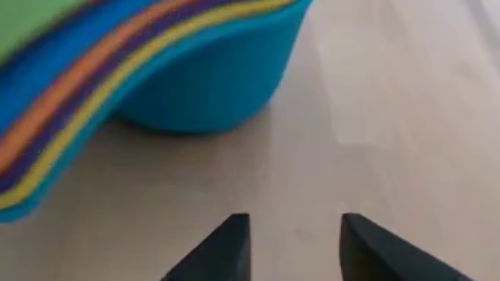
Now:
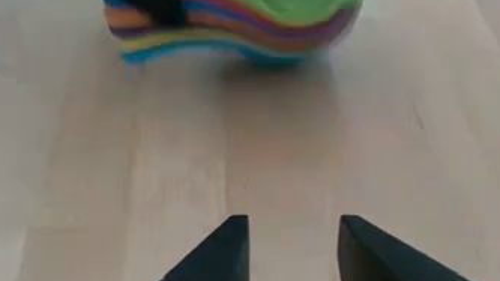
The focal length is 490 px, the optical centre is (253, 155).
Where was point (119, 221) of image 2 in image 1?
out of view
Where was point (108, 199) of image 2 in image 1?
out of view
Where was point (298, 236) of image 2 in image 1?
out of view
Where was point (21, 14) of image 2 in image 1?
out of view
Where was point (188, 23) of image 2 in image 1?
moved
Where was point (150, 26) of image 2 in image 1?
moved
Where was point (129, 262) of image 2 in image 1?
out of view
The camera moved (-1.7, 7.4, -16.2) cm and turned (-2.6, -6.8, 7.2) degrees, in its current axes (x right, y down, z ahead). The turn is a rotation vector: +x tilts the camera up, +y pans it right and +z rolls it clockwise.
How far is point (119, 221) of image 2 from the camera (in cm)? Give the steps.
Match in image 1: out of view, so can't triangulate
Estimated depth ≈ 24.2 cm
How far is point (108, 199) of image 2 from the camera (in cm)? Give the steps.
Match in image 1: out of view, so can't triangulate
Estimated depth ≈ 25.0 cm
